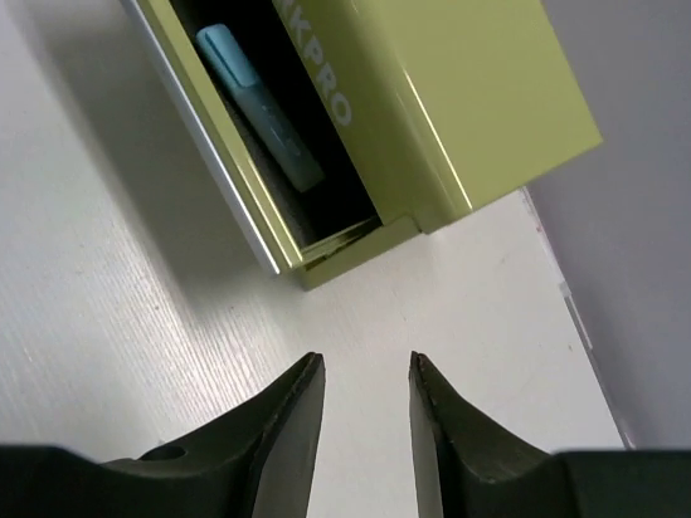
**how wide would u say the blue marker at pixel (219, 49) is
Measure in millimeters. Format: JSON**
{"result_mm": 20}

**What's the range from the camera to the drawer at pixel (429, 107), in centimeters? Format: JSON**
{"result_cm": 24.5}

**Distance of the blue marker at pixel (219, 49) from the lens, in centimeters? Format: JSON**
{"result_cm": 30.7}

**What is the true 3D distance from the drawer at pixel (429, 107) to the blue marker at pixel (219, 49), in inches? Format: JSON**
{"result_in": 6.1}

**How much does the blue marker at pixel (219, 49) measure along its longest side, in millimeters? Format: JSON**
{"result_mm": 116}

